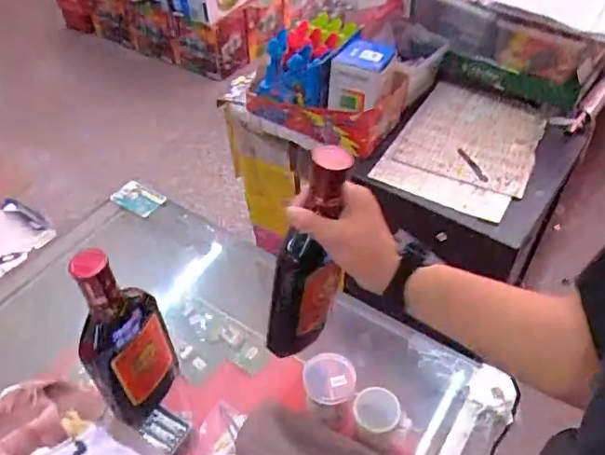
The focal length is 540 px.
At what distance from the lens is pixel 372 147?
47.76 inches

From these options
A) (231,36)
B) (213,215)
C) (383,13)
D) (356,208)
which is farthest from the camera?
(231,36)

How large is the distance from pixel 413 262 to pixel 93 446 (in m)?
0.405

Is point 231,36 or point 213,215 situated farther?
point 231,36

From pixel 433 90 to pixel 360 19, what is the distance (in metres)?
0.266

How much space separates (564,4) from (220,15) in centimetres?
129.0

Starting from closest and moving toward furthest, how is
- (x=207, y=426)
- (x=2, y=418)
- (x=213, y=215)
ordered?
1. (x=2, y=418)
2. (x=207, y=426)
3. (x=213, y=215)

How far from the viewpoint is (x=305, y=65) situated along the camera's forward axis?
3.764 ft

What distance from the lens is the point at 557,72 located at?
129.8 centimetres

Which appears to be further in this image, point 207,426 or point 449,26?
point 449,26

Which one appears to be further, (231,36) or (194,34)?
(231,36)

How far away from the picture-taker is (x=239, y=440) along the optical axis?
2.743ft

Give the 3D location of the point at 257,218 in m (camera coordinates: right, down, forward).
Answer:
(-0.132, -0.026, 1.574)

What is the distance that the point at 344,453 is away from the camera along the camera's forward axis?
851mm

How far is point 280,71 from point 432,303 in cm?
84.4

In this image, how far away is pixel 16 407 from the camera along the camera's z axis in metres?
0.649

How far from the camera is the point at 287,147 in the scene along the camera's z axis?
1.344 meters

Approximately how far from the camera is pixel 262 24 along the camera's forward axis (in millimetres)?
2665

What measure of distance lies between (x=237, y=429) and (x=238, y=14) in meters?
1.872

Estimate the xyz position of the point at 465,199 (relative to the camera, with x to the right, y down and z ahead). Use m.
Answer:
(0.339, -0.057, 1.117)

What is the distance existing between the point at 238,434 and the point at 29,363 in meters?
0.328

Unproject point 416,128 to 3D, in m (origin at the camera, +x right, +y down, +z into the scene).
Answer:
(0.269, -0.234, 1.271)

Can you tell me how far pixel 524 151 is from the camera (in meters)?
1.220
